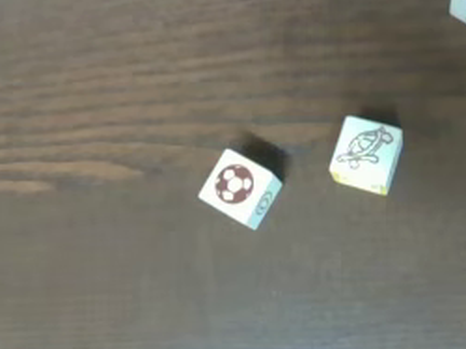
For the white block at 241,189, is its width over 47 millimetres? No
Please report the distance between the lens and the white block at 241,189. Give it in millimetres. Somewhere near 316 millimetres.
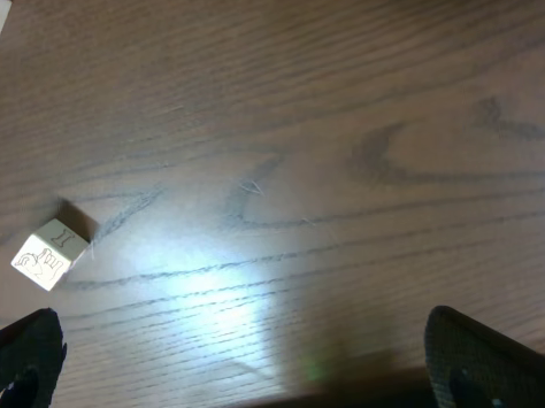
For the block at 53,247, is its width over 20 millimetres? Yes
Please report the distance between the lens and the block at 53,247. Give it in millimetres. Somewhere near 237 millimetres.
